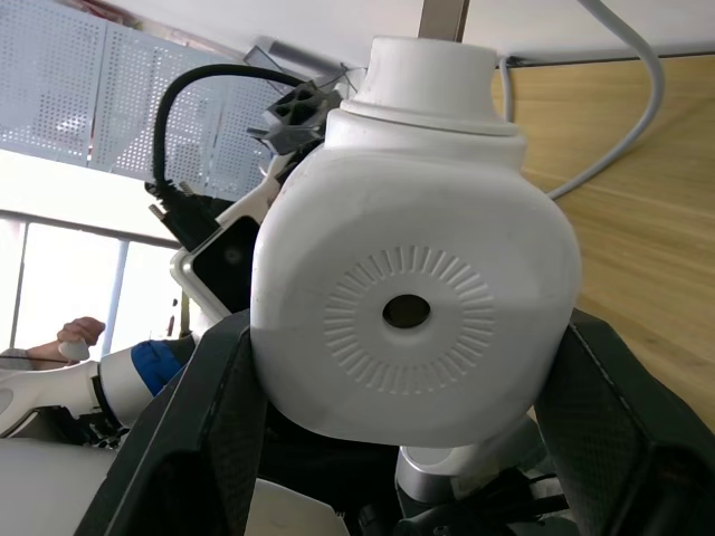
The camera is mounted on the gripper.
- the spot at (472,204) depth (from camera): 2.7 inches.
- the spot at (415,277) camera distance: 2.9 inches.
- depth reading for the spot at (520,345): 3.1 inches.
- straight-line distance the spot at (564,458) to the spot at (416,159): 2.3 inches.
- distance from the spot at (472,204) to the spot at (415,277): 0.6 inches.
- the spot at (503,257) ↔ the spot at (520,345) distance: 0.7 inches.
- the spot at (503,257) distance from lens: 2.8 inches.
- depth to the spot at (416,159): 2.8 inches.
